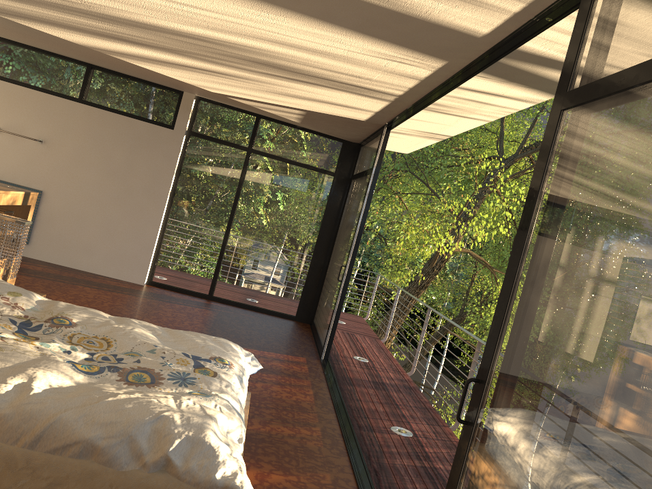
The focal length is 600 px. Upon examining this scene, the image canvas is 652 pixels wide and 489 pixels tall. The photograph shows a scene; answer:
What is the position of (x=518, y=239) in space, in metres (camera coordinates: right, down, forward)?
(0.68, -0.02, 2.10)

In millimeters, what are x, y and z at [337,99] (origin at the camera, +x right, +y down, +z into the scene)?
(97, -1212, 5031)

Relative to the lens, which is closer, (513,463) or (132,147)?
(513,463)

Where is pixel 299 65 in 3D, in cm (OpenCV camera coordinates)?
(-17, -118, 399)

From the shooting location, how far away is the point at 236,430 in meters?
2.38

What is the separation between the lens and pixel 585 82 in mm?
1909

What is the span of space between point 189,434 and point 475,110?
3.62m

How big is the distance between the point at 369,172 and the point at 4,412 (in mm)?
4739

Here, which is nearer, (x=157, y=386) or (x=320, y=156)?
(x=157, y=386)

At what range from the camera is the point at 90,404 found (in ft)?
6.85

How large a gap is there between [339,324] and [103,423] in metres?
6.73

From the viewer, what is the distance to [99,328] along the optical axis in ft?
9.91

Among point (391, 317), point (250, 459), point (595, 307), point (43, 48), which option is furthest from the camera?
point (391, 317)

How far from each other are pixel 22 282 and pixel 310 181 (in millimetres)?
3510

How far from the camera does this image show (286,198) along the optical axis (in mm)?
7948

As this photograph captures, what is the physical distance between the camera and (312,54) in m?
3.68

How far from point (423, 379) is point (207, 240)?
39.5 metres

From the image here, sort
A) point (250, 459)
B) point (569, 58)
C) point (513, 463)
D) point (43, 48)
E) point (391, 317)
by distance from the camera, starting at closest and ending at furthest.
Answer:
point (513, 463) < point (569, 58) < point (250, 459) < point (43, 48) < point (391, 317)

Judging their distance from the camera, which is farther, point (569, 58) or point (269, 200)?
point (269, 200)

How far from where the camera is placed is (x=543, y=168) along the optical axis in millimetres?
2040

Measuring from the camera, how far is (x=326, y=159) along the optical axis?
7960mm

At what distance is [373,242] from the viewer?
5355cm

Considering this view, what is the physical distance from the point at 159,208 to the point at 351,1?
219 inches
